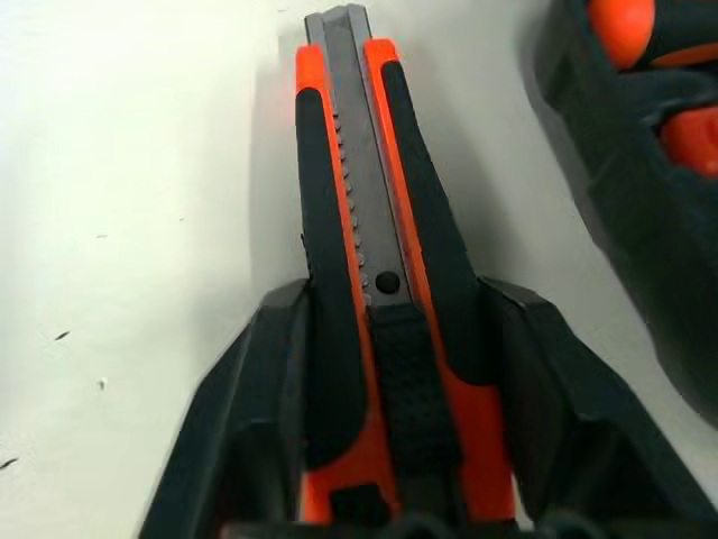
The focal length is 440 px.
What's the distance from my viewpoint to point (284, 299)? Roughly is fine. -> 9 cm
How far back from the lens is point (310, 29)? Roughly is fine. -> 13 cm
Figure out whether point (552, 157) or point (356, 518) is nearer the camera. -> Point (356, 518)
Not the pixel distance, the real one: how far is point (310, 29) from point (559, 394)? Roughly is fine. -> 12 cm
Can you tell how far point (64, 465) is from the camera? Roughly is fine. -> 9 cm
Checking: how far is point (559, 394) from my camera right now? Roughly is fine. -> 6 cm
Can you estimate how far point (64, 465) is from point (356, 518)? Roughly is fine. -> 6 cm
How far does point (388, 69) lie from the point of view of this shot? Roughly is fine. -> 12 cm
